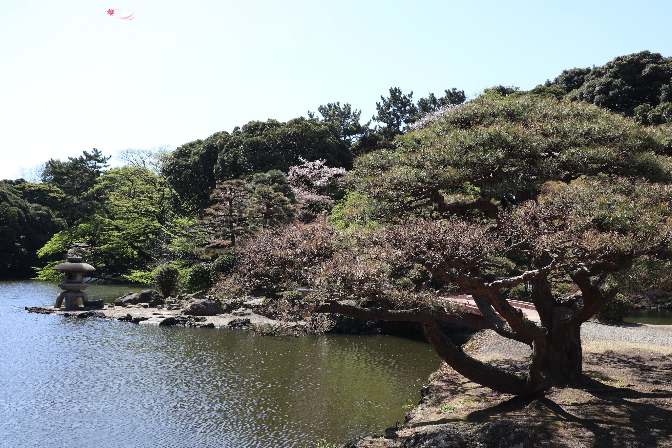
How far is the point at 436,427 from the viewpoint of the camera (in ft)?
13.5

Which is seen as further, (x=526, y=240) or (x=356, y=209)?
(x=356, y=209)

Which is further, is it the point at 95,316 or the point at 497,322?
the point at 95,316

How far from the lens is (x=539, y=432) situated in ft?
15.1

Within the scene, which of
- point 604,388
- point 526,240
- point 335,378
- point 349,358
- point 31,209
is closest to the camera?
point 526,240

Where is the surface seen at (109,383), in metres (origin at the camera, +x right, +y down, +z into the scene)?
(-4.39, 3.09, 8.48)

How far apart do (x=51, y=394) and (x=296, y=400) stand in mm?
4390

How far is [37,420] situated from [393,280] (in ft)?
19.1

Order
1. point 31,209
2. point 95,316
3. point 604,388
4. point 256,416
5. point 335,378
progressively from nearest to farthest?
point 604,388
point 256,416
point 335,378
point 95,316
point 31,209

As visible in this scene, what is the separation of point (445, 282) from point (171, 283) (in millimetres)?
11896

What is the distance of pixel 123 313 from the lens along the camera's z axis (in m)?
16.0

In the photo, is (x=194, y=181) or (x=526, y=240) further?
(x=194, y=181)

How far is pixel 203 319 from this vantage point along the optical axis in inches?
582

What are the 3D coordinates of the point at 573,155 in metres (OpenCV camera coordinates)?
(3.15, -0.91, 5.80)

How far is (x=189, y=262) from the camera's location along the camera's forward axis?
71.7ft

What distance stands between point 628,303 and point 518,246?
346 inches

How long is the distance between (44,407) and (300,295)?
797cm

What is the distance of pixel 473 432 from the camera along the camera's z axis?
3.46 metres

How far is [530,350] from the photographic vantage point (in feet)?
28.7

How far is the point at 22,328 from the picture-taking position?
44.4 ft

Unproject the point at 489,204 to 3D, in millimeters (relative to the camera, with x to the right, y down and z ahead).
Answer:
(2445, -313, 6949)

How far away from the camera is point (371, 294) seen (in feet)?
17.0

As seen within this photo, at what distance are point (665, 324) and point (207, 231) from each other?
18.1 metres
